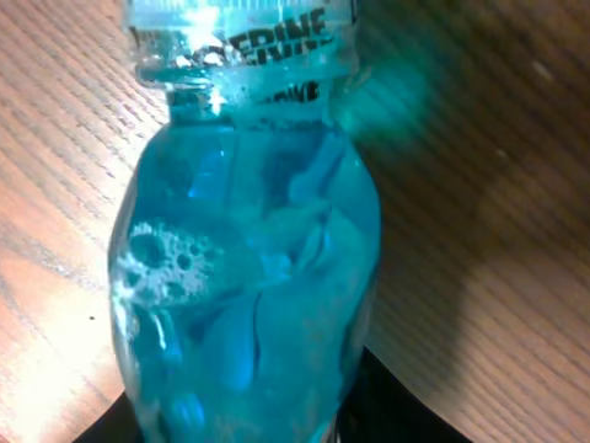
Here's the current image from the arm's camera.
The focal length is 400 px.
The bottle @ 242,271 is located 0.04 m from the end effector's fingertips.
